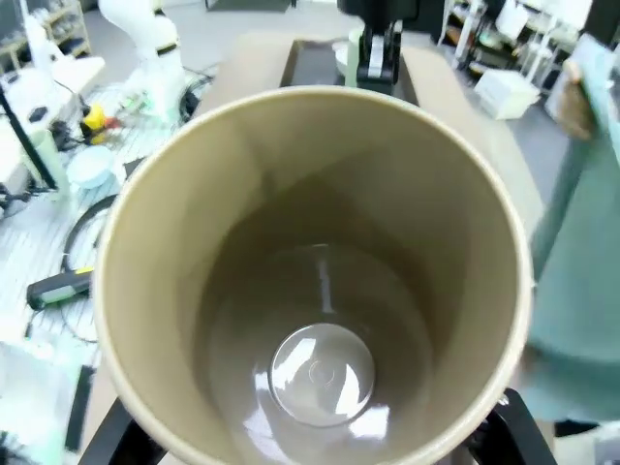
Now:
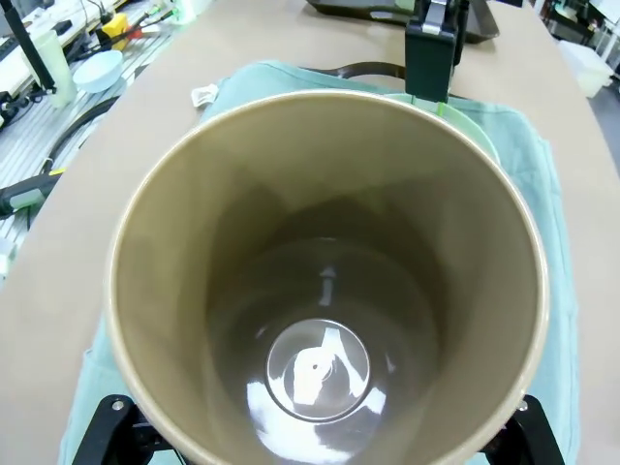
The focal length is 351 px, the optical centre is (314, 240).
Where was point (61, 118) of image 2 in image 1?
[63, 212]
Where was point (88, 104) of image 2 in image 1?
[86, 199]
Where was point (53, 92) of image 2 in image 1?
[56, 191]
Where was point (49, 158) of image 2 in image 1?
[65, 253]
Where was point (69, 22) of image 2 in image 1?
[46, 109]
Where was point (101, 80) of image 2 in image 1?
[96, 178]
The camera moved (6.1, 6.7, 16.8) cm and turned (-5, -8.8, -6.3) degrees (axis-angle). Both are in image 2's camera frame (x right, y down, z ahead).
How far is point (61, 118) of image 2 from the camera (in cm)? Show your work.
In image 1: (63, 212)
Lens distortion: too large to triangulate
Estimated depth ≈ 55.0 cm
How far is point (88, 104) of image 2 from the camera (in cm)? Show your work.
In image 1: (86, 199)
Lens distortion: too large to triangulate
Estimated depth ≈ 56.4 cm
